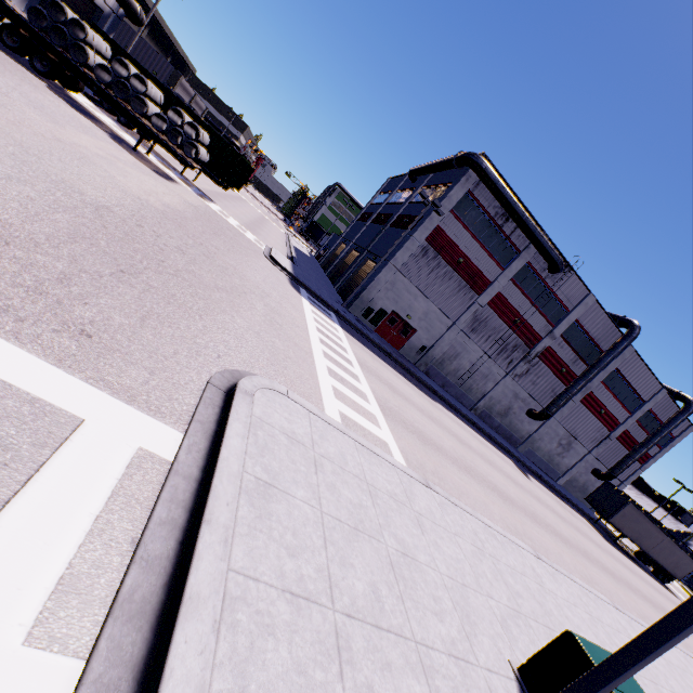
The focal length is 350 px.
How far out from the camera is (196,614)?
8.49 feet

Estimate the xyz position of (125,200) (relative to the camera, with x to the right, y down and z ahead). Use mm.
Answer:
(-6565, -4318, 10273)

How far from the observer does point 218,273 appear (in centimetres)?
1113

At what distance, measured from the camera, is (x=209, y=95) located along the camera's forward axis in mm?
74875

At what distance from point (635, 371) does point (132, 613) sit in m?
45.0

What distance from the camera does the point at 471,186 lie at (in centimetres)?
2575

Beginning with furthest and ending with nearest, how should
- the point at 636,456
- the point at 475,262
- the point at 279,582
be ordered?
the point at 636,456 > the point at 475,262 > the point at 279,582

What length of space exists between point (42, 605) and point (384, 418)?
9.77 m

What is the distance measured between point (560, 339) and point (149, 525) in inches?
1431

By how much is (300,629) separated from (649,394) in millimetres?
46897

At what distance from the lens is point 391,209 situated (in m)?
36.6

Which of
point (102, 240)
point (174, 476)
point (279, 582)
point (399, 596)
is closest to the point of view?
point (279, 582)

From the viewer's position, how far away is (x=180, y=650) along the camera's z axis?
2.35m

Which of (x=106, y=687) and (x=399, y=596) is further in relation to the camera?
(x=399, y=596)

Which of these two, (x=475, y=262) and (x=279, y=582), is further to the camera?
(x=475, y=262)

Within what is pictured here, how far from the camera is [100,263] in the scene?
20.7 ft

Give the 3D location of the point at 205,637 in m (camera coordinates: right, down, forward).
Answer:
(-1.02, 2.11, 2.51)

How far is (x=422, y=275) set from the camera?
27.7 meters

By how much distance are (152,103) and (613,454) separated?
5194 centimetres

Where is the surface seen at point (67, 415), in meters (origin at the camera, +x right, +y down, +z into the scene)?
(-2.80, 0.69, 3.47)

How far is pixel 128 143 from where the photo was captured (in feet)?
60.7

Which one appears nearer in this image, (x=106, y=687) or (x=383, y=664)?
(x=106, y=687)

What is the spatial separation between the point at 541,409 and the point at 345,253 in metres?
26.5
